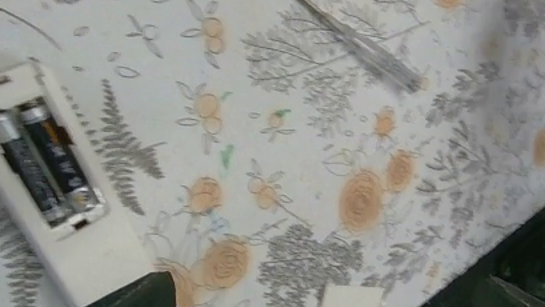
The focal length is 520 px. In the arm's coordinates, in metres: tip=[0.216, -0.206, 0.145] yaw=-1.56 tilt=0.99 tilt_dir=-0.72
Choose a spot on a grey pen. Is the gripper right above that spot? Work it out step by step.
Grey pen: at (368, 51)
Going straight down, the gripper lands at: (126, 222)
Error right in the image ~ 0.154 m
Error up in the image ~ 0.086 m
Image right, in the arm's axes = (cos(yaw), sin(yaw)) = (cos(-1.56), sin(-1.56)) = (0.011, -1.000)
Image up, in the arm's axes = (-sin(yaw), cos(yaw)) = (1.000, 0.011)
Move = error right * image right + error up * image up = 0.154 * (0.011, -1.000) + 0.086 * (1.000, 0.011) = (0.088, -0.153) m
New position = tip + move = (0.216, -0.206) + (0.088, -0.153) = (0.304, -0.359) m
Distance to move = sqrt(0.088**2 + (-0.153)**2) = 0.177 m
Lined up (within 0.02 m)? 0.177 >= 0.02, so no
